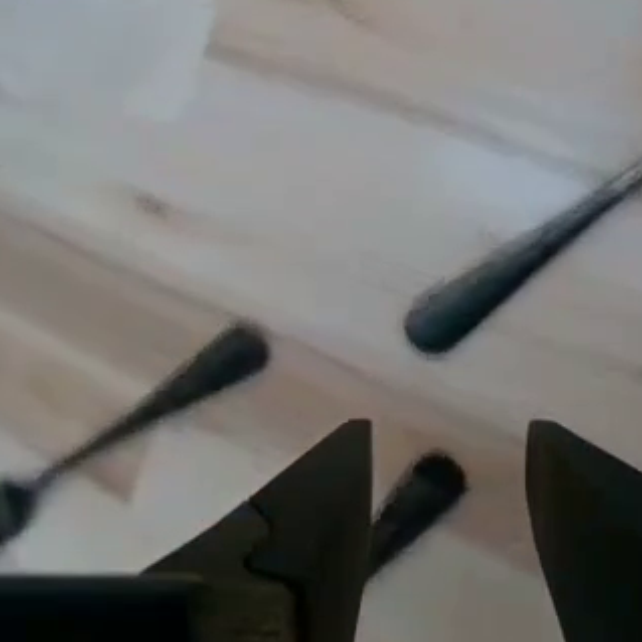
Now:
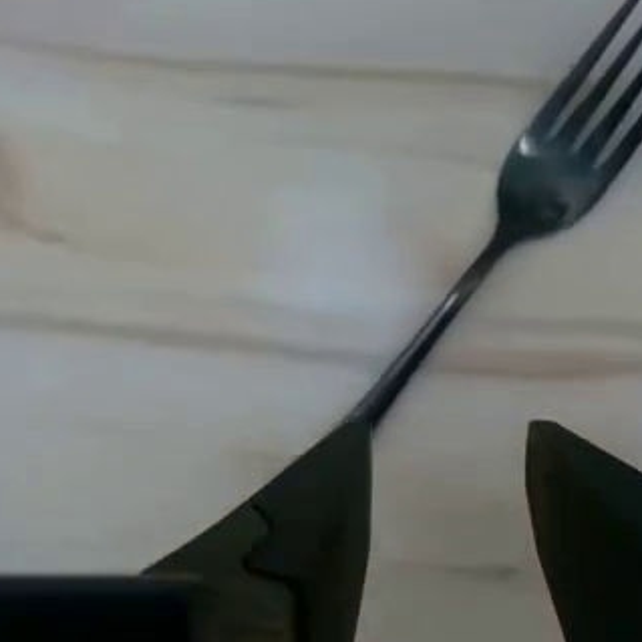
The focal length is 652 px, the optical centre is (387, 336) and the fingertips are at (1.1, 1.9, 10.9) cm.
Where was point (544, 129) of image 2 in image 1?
out of view
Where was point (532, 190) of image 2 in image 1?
out of view
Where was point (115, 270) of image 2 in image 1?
[405, 57]
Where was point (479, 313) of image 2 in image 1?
out of view
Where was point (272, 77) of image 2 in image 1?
out of view
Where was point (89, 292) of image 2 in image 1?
[380, 71]
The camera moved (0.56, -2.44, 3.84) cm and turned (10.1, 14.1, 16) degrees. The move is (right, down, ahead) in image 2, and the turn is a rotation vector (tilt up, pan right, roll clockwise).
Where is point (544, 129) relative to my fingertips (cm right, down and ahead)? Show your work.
Same point in image 1: out of view, so can't triangulate
Estimated depth ≈ 14.9 cm
Right of the camera = (x - centre x) · depth / focal length = (544 - 387) · 14.9 / 652 = 3.6 cm
Down from the camera = (y - centre y) · depth / focal length = (129 - 336) · 14.9 / 652 = -4.7 cm
Offset = (right, down, depth) - fingertips = (3.6, -4.7, 14.9) - (1.1, 1.9, 10.9) = (2.5, -6.6, 4.0) cm
Is that point where the fingertips would close? no
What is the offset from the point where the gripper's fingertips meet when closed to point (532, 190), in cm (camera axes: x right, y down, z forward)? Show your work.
Same point in image 1: out of view, so can't triangulate
Estimated depth ≈ 14.8 cm
Right of the camera = (x - centre x) · depth / focal length = (532 - 387) · 14.8 / 652 = 3.3 cm
Down from the camera = (y - centre y) · depth / focal length = (190 - 336) · 14.8 / 652 = -3.3 cm
Offset = (right, down, depth) - fingertips = (3.3, -3.3, 14.8) - (1.1, 1.9, 10.9) = (2.2, -5.2, 3.9) cm
Is that point where the fingertips would close? no
